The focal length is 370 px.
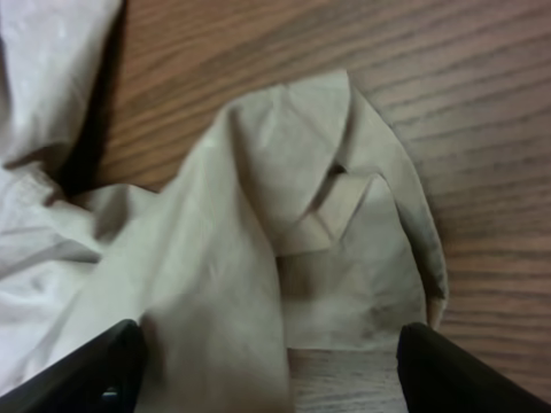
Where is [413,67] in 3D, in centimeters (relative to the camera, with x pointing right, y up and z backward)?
(6.4, 6.4, -17.1)

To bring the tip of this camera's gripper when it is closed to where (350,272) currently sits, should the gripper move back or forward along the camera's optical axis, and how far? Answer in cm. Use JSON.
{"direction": "forward", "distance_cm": 7.2}

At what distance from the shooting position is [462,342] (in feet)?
0.558

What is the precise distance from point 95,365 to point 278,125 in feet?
0.396

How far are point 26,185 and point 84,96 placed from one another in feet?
0.194

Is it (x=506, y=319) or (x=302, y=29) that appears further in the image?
(x=302, y=29)

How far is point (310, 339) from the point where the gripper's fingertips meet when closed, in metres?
0.091

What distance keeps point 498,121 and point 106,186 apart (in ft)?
0.702

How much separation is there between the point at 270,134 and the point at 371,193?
5.1 cm

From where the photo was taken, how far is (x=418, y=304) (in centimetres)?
16.0

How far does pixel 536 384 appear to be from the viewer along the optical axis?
0.162 m

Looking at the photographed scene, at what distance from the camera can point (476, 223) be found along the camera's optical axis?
0.545 ft

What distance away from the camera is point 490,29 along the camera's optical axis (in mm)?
161

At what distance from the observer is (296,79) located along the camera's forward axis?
0.618ft

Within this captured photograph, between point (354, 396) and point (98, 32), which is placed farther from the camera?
point (98, 32)

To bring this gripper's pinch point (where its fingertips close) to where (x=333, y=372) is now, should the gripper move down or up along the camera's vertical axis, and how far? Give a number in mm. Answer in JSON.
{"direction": "down", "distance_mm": 50}

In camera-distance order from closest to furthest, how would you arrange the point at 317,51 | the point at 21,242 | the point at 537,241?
1. the point at 537,241
2. the point at 317,51
3. the point at 21,242

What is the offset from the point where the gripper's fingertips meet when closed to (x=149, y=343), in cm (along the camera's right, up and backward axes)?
(-3.4, -0.5, -1.1)

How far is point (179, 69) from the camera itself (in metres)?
0.209

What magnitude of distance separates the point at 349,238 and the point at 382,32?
0.321ft

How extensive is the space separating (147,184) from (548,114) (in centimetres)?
20.1

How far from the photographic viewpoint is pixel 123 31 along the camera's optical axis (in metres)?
0.220

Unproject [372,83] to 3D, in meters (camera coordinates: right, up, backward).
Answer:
(0.046, 0.059, -0.177)

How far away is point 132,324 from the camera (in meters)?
0.089

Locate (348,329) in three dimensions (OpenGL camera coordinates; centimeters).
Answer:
(3.3, -5.6, -17.0)

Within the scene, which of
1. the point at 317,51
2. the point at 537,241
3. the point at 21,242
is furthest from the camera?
the point at 21,242
